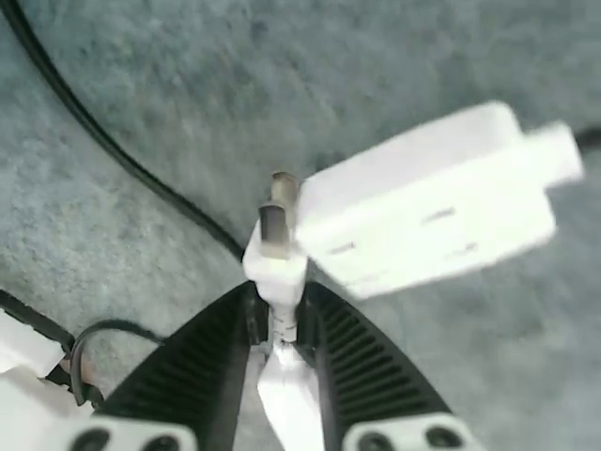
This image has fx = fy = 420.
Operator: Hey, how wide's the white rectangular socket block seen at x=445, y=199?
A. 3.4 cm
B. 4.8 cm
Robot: A. 3.4 cm
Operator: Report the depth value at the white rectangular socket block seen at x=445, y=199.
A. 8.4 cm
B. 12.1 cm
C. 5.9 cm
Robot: A. 8.4 cm
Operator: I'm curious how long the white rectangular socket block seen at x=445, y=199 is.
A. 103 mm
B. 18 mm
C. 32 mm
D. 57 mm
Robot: D. 57 mm
